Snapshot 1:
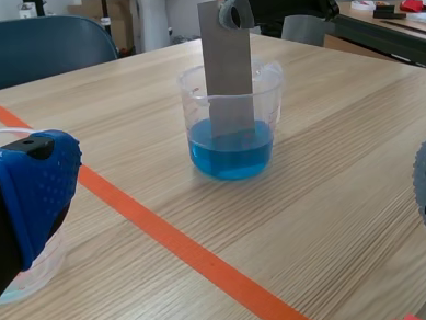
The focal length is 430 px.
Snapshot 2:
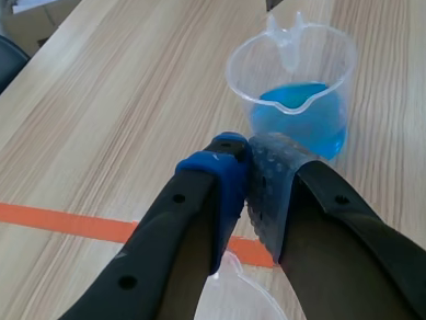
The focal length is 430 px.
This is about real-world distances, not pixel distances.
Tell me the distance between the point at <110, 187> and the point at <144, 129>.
Around 7.4 cm
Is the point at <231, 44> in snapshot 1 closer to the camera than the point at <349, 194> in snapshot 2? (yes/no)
No
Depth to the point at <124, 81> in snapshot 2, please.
Around 50.0 cm
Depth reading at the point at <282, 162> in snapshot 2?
Around 9.3 cm
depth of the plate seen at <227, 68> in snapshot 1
Around 35.8 cm
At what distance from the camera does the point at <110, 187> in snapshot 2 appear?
Around 38.8 cm
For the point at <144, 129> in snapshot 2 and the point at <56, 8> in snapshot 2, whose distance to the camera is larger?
The point at <56, 8> in snapshot 2
